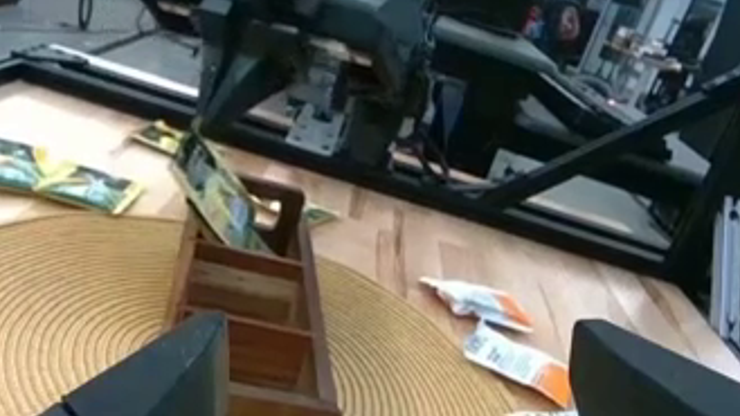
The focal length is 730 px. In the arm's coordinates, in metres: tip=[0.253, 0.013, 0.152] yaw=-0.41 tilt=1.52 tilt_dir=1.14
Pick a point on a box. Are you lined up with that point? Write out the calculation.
Box: at (259, 360)
Where the gripper would land if lowered vertically: below the picture
Error right in the picture ≈ -0.009 m
Error up in the picture ≈ 0.188 m
Picture right, in the arm's axes = (cos(yaw), sin(yaw)) = (cos(-0.41), sin(-0.41)) = (0.917, -0.399)
Picture up, in the arm's axes = (-sin(yaw), cos(yaw)) = (0.399, 0.917)
Move = error right · picture right + error up · picture up = -0.009 · (0.917, -0.399) + 0.188 · (0.399, 0.917) = (0.067, 0.176) m
Target = tip + move = (0.253, 0.013) + (0.067, 0.176) = (0.320, 0.189) m
Length of the move = √(0.067² + 0.176²) = 0.188 m
Lined up (within 0.02 m)? 0.188 ≥ 0.02, so no
